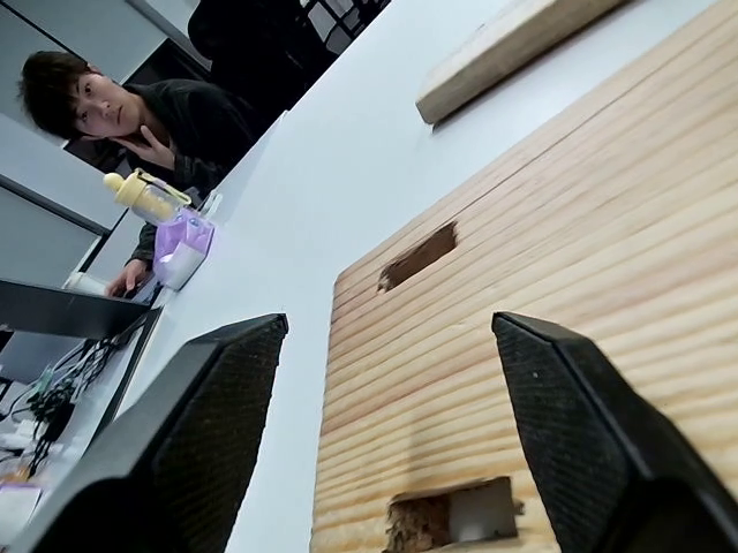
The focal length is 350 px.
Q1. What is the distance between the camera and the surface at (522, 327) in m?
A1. ~0.081 metres.

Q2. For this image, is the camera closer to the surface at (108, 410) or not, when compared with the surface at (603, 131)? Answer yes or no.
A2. No.

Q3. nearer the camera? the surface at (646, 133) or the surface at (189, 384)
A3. The surface at (189, 384).

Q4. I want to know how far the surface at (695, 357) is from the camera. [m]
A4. ~0.084 metres.

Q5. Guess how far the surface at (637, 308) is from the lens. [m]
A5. ~0.098 metres.

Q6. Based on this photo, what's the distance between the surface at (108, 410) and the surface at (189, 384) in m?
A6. ~0.519 metres.

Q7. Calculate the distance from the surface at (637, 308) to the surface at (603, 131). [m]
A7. ~0.076 metres.

